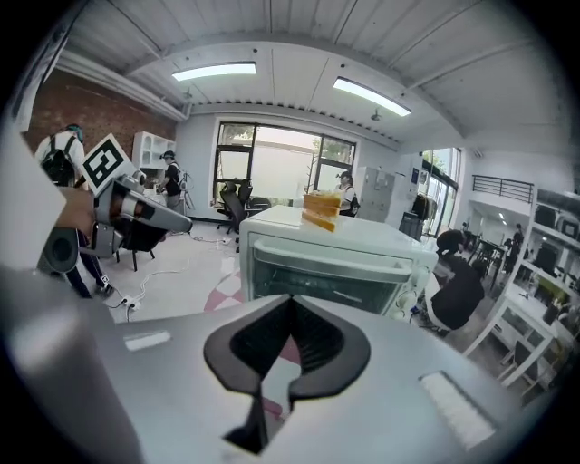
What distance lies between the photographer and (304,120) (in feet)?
8.715

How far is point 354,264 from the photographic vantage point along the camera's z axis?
0.195 m

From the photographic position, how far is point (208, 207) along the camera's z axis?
2971mm

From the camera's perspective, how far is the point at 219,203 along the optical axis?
9.907ft

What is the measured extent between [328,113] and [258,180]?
7.238 ft

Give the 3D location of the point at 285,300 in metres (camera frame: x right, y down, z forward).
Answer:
(-0.005, 0.056, 0.096)

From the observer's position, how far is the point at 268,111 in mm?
2425

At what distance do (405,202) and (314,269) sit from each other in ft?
13.312

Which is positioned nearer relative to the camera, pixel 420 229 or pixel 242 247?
pixel 242 247

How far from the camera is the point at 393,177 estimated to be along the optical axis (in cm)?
268.7

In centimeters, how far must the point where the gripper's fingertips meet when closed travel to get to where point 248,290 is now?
23.8

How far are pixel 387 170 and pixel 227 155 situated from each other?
158.11 inches

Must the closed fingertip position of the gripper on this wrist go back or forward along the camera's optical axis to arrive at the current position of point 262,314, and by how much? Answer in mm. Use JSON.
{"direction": "back", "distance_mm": 34}

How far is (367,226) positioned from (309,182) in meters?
2.706

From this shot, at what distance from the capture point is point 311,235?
0.777 feet

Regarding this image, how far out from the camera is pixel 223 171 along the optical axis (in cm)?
302.0

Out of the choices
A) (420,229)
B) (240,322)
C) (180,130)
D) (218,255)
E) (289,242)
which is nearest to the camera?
(240,322)

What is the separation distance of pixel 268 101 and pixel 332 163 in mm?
2027

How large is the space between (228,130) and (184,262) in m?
3.061

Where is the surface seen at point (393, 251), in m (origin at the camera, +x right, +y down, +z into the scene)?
(0.190, 0.047, 0.223)

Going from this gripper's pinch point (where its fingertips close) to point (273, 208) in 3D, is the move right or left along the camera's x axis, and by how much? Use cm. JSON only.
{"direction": "left", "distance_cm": 5.3}

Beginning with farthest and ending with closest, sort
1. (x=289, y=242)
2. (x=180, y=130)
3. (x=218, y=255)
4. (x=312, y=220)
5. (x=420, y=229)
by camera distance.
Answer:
(x=420, y=229)
(x=180, y=130)
(x=218, y=255)
(x=312, y=220)
(x=289, y=242)

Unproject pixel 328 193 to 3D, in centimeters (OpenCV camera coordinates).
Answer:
(7.0, -6.5, 26.1)

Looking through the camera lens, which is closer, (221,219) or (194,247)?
(194,247)

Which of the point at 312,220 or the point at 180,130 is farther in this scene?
the point at 180,130

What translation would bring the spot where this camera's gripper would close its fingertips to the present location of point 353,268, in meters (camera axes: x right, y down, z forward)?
(0.099, 0.011, 0.086)

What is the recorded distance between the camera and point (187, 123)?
233.6 centimetres
